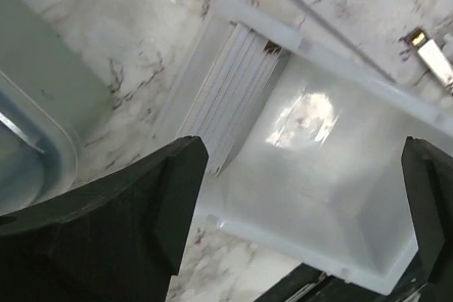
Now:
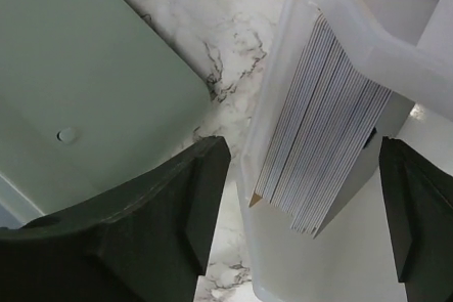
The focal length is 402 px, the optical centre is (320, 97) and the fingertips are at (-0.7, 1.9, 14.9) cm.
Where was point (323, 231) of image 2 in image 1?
[224, 172]
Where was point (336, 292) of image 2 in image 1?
[237, 206]
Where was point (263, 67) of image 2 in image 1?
[161, 76]
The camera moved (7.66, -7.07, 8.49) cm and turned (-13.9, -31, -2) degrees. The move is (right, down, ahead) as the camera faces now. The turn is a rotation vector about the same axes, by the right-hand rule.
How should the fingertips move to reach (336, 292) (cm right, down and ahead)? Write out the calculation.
Same point in image 1: (237, 206)
Lens distortion: small
With the camera's turn undone = (237, 206) rotated by (13.9, 31, 2) degrees = (459, 107)
Disparity in y = 107 - 292 = -185 px
Pixels from centre = 107 - 97 = 10 px
Depth = (focal length × move down - pixels from centre × move ahead) / disparity = (402 × (-7.07) - 10 × 8.49) / (-185) = (-2842.14 - 84.9) / (-185) = -2927.04 / (-185) = 15.8 cm
Right of the camera = (x - centre x) × depth / focal length = (336 - 320) × 15.8 / 402 = 0.6 cm
Down from the camera = (y - centre y) × depth / focal length = (292 - 97) × 15.8 / 402 = 7.7 cm
From the fingertips = (right, down, depth) - fingertips = (0.6, 7.7, 15.8) - (-0.7, 1.9, 14.9) = (1.3, 5.8, 0.9) cm
Between the fingers? no
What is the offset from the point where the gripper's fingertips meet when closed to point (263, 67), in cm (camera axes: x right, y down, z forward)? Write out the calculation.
Same point in image 1: (161, 76)
Lens distortion: small
With the camera's turn undone = (161, 76) rotated by (13.9, 31, 2) degrees = (388, -25)
Disparity in x = 388 - 263 = 125 px
Pixels from centre = 388 - 320 = 68 px
Depth = (focal length × move right - pixels from centre × move ahead) / disparity = (402 × 7.66 - 68 × 8.49) / 125 = (3079.32 - 577.32) / 125 = 2502 / 125 = 20.0 cm
Right of the camera = (x - centre x) × depth / focal length = (263 - 320) × 20.0 / 402 = -2.8 cm
Down from the camera = (y - centre y) × depth / focal length = (67 - 97) × 20.0 / 402 = -1.5 cm
From the fingertips = (right, down, depth) - fingertips = (-2.8, -1.5, 20.0) - (-0.7, 1.9, 14.9) = (-2.1, -3.4, 5.1) cm
Between the fingers? no
